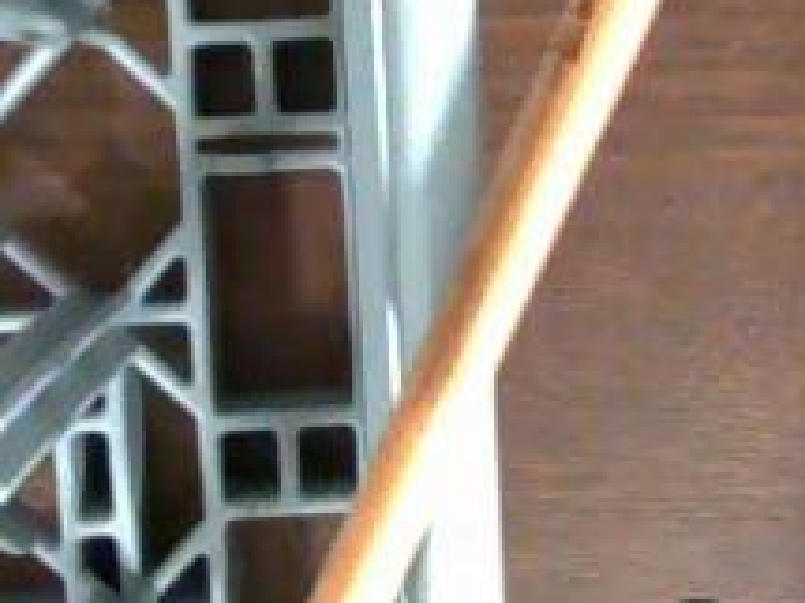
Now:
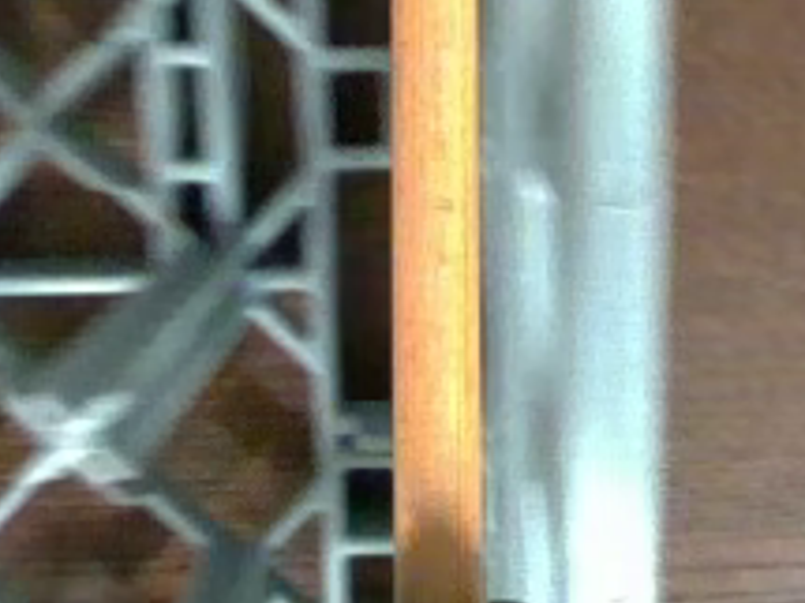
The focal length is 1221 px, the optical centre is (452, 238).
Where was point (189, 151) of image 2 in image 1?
[93, 507]
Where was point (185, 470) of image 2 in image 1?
out of view
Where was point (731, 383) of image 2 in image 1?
out of view
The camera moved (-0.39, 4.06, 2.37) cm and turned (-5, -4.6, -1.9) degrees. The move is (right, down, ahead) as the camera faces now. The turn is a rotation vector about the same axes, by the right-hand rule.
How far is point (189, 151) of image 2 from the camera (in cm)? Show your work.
Same point in image 1: (93, 507)
Lens distortion: small
Corrected for the turn = (93, 507) rotated by (5, 4.6, 1.9) degrees = (195, 383)
Parallax in y = 383 - 151 = 232 px
Pixels from centre = 383 - 238 = 145 px
Depth = (focal length · move down - pixels from centre · move ahead) / parallax = (1221 · 4.06 - 145 · 2.37) / 232 = (4957.26 - 343.65) / 232 = 4613.61 / 232 = 19.9 cm
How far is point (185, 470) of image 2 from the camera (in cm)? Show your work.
Same point in image 1: out of view, so can't triangulate
Depth by eye ≈ 22.1 cm
